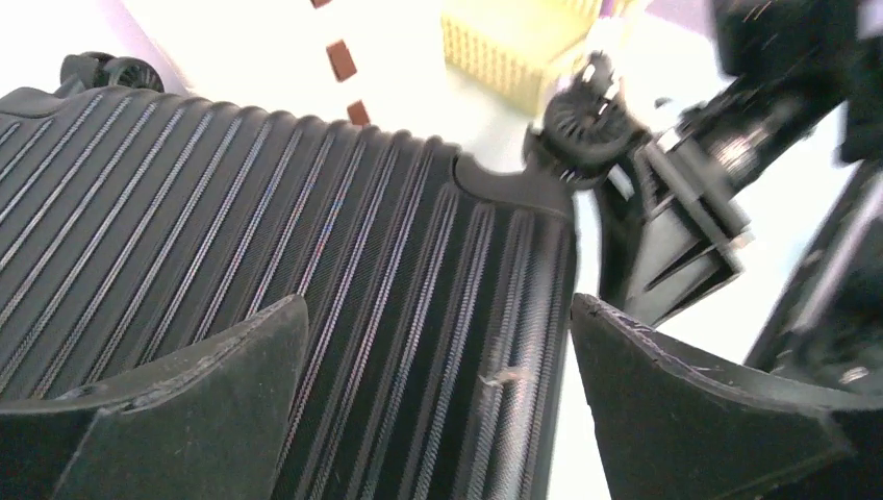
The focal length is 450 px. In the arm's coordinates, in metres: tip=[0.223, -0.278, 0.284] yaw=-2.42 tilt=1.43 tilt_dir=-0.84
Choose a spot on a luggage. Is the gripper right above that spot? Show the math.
Luggage: at (197, 210)
Where the gripper would land: (444, 356)
Gap right in the image ≈ -0.136 m
Gap up in the image ≈ 0.085 m
Image right, in the arm's axes = (cos(yaw), sin(yaw)) = (cos(-2.42), sin(-2.42)) = (-0.751, -0.661)
Image up, in the arm's axes = (-sin(yaw), cos(yaw)) = (0.661, -0.751)
Move = gap right × image right + gap up × image up = -0.136 × (-0.751, -0.661) + 0.085 × (0.661, -0.751) = (0.158, 0.026) m
New position = tip + move = (0.223, -0.278) + (0.158, 0.026) = (0.381, -0.252) m
Length of the move = √(0.158² + 0.026²) = 0.160 m
Lined up (within 0.02 m)? 0.160 ≥ 0.02, so no
